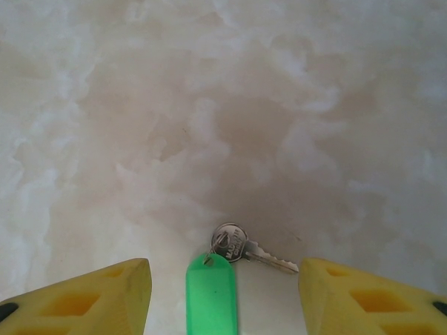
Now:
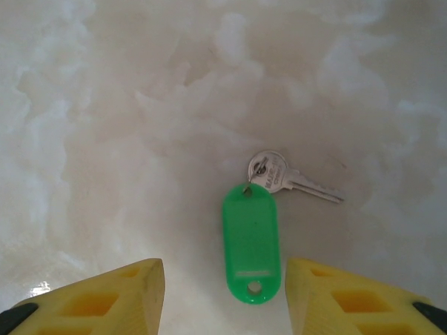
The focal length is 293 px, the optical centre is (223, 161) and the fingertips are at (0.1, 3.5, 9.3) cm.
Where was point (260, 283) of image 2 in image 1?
out of view
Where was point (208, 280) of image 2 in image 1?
out of view
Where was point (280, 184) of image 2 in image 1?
[239, 255]
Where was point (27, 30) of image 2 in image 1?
[28, 106]
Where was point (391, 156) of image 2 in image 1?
[341, 231]
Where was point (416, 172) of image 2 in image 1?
[364, 247]
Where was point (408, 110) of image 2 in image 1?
[357, 189]
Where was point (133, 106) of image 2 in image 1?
[114, 177]
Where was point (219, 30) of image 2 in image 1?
[192, 113]
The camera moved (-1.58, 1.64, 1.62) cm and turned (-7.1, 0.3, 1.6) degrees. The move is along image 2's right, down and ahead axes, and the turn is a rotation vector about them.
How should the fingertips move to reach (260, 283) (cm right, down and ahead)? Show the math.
Same point in image 1: out of view, so can't triangulate
Estimated depth ≈ 11.9 cm
Right of the camera = (x − centre x) × depth ÷ focal length = (260 − 223) × 11.9 ÷ 293 = 1.5 cm
Down from the camera = (y − centre y) × depth ÷ focal length = (283 − 161) × 11.9 ÷ 293 = 5.0 cm
From the fingertips = (right, down, depth) − fingertips = (1.5, 5.0, 11.9) − (0.1, 3.5, 9.3) = (1.4, 1.5, 2.6) cm
Between the fingers? no
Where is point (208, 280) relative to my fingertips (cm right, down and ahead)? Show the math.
Same point in image 1: out of view, so can't triangulate
Estimated depth ≈ 12.1 cm
Right of the camera = (x − centre x) × depth ÷ focal length = (208 − 223) × 12.1 ÷ 293 = -0.6 cm
Down from the camera = (y − centre y) × depth ÷ focal length = (280 − 161) × 12.1 ÷ 293 = 4.9 cm
From the fingertips = (right, down, depth) − fingertips = (-0.6, 4.9, 12.1) − (0.1, 3.5, 9.3) = (-0.7, 1.4, 2.8) cm
Between the fingers? no
